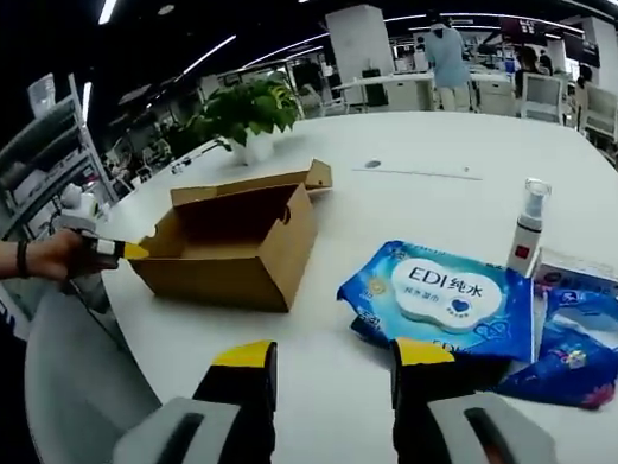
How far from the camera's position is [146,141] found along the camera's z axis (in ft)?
15.040

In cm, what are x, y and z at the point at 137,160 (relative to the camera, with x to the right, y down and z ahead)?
(-370.6, -149.9, 427.1)

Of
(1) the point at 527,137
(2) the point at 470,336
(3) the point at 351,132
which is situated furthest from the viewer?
(3) the point at 351,132

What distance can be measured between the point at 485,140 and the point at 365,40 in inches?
198.36

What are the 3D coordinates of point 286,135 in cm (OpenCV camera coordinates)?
(-10.5, -42.4, 104.9)

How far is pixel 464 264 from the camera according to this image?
21.5cm

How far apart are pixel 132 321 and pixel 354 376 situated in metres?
0.389

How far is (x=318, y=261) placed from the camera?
0.342m

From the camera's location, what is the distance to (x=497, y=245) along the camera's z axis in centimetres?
26.0

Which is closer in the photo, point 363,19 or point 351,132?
point 351,132

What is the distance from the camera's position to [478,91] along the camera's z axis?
74.84 inches

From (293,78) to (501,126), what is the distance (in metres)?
5.440

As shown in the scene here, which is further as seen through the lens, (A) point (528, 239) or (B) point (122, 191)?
(B) point (122, 191)

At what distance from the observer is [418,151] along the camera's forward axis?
0.555 m

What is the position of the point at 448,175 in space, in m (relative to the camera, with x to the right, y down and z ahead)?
(0.273, -0.114, 0.428)

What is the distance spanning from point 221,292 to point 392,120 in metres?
0.854

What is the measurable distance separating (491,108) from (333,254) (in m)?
2.801

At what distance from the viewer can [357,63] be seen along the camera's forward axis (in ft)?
14.011

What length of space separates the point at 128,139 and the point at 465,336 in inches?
248.14

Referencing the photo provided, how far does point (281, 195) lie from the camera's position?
0.374m

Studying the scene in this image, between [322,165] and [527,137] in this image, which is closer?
[322,165]

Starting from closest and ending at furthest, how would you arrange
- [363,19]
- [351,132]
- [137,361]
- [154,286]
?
[137,361] → [154,286] → [351,132] → [363,19]

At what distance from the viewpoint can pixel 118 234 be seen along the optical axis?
0.764 metres
